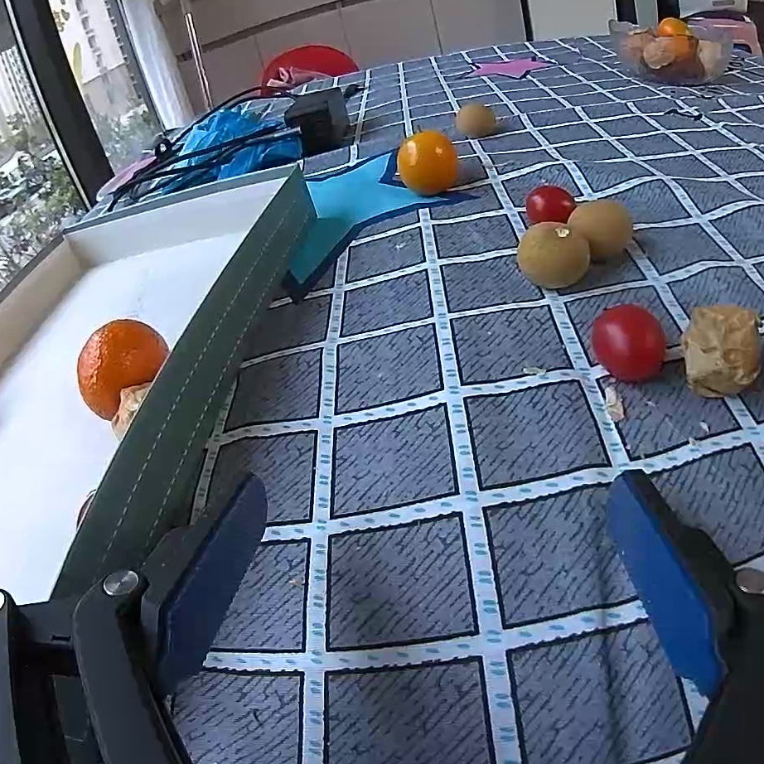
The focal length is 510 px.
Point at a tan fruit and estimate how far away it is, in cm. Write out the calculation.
Pixel: (550, 253)
Endpoints: (517, 255), (589, 255)
Size in the image = 589 - 517 = 72 px
Physical size: about 2.7 cm
Distance from the camera = focal length * physical size / size in the image = 510 * 2.7 / 72 = 19.1 cm
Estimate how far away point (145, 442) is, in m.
0.127
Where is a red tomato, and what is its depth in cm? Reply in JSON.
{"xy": [628, 336], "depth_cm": 14.2}
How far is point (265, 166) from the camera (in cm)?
36.8
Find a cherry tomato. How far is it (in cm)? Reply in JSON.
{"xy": [550, 201], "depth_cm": 21.6}
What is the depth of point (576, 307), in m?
0.182
